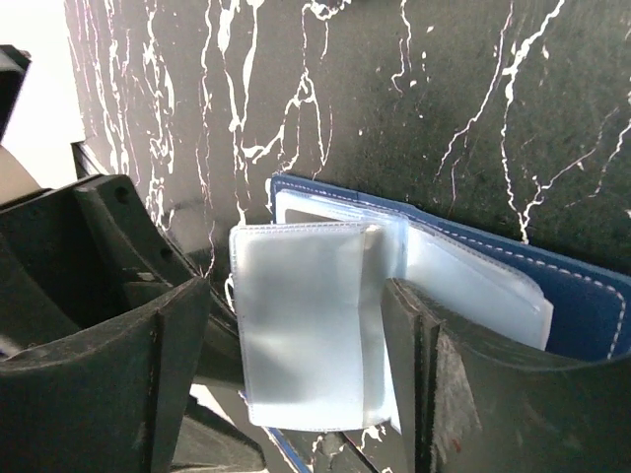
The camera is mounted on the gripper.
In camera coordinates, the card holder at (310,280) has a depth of 0.15 m.
